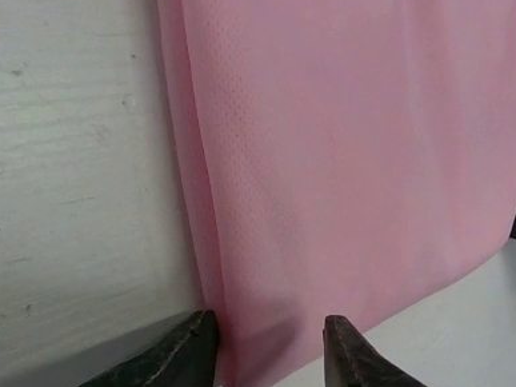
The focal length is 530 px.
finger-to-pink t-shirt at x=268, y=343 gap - 1 cm
